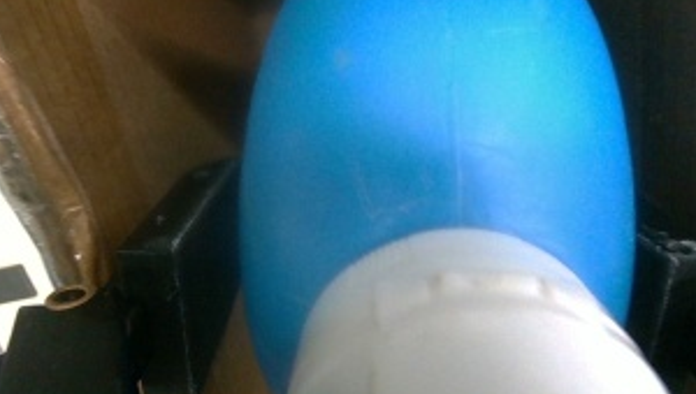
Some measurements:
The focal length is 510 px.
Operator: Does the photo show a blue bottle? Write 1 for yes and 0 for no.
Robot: 1
